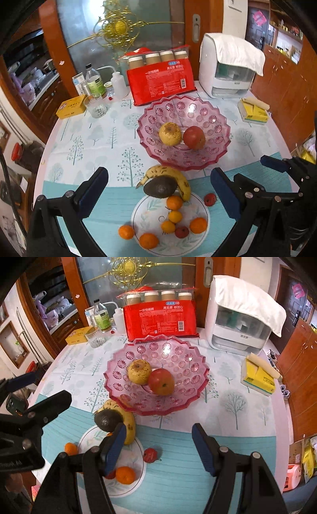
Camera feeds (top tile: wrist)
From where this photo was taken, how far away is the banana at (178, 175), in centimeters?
29.5 cm or so.

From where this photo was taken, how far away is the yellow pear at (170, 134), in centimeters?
33.6 cm or so.

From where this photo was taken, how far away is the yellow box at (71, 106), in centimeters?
48.9 cm or so.

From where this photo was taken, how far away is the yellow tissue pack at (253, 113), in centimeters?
37.8 cm or so.

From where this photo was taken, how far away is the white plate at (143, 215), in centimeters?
26.3 cm or so.

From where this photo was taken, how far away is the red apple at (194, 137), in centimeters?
32.8 cm or so.

